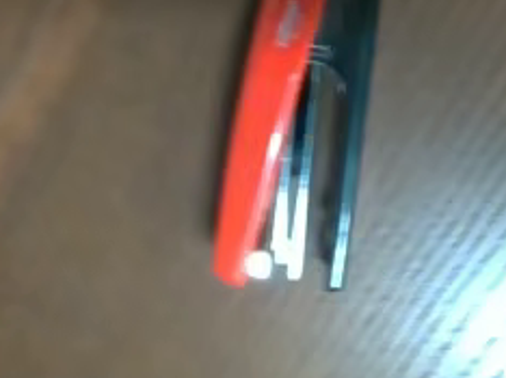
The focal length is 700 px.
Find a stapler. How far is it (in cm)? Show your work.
Pixel: (321, 1)
Edges: (238, 103), (365, 120)
Span in pixels = sqrt((365 - 238)^2 + (120 - 103)^2) = 128 px
Actual span: about 3.6 cm
Distance from the camera = focal length * actual span / span in pixels = 700 * 3.6 / 128 = 19.7 cm
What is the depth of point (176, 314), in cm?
23.3
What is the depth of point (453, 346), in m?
0.227
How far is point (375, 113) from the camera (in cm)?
21.3
